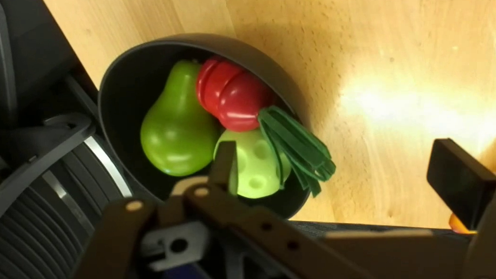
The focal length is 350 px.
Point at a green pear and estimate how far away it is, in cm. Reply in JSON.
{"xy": [179, 127], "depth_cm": 26.7}
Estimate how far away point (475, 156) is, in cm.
26.6
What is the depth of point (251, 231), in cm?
8.7
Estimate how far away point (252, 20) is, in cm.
25.5
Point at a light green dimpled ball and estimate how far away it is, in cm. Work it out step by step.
Pixel: (255, 175)
Edges: (245, 132), (266, 196)
Apparent span = √((266 − 245)² + (196 − 132)²) = 67 px
True span ≈ 5.3 cm
Distance = focal length × true span ÷ apparent span = 350 × 5.3 ÷ 67 = 27.7 cm
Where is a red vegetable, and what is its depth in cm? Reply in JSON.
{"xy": [236, 99], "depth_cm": 23.2}
